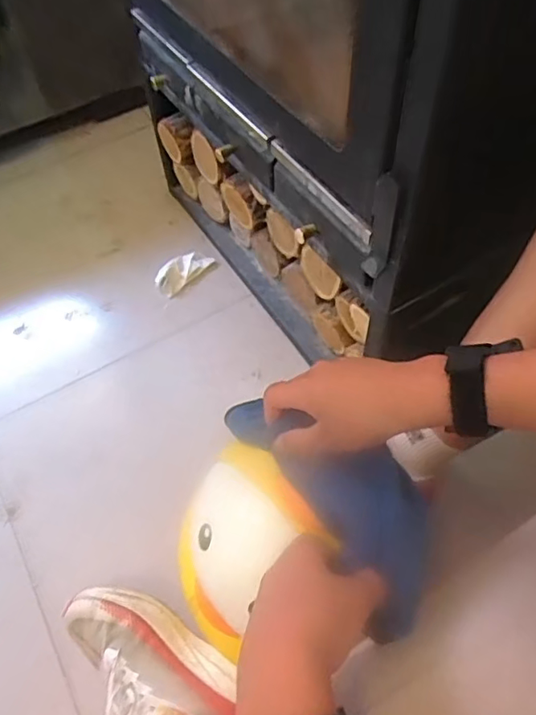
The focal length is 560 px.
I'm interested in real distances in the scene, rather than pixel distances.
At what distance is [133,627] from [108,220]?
0.797m

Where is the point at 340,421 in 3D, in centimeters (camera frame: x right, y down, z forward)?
(5.3, 4.7, 40.7)

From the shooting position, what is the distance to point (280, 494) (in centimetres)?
44.3

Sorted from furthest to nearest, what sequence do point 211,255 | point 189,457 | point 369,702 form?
1. point 211,255
2. point 189,457
3. point 369,702

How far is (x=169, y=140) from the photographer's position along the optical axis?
3.328 ft

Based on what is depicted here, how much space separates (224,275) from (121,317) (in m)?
0.209

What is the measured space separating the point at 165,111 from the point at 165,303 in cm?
34.5

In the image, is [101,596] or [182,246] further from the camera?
[182,246]

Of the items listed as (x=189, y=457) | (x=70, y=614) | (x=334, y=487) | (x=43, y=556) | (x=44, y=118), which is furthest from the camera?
(x=44, y=118)

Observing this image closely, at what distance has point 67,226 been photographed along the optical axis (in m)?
1.137

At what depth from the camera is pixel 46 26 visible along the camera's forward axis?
44.10 inches

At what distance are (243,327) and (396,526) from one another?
0.649 metres

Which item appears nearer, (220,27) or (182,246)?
(220,27)

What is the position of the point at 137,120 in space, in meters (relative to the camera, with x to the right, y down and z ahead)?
(-0.303, -0.553, 1.304)

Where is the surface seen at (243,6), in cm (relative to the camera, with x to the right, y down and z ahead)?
(-2.7, -38.4, 61.2)

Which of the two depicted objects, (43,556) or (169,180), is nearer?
(43,556)

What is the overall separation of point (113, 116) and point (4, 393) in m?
0.734

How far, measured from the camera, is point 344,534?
40.3 centimetres

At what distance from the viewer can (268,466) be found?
459 millimetres

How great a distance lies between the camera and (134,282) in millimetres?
1050

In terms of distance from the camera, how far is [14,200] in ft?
3.698

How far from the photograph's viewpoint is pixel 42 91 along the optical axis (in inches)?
47.93
